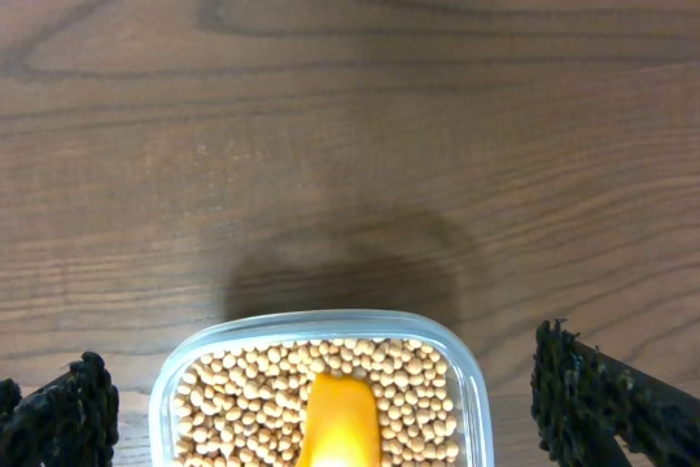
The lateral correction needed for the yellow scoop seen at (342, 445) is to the right.
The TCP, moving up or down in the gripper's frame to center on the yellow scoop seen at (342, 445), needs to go 9 centimetres down.
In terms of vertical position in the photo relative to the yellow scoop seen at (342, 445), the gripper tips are further up.
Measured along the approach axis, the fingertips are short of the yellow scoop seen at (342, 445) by 6 centimetres.
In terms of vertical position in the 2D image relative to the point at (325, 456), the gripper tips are further up.
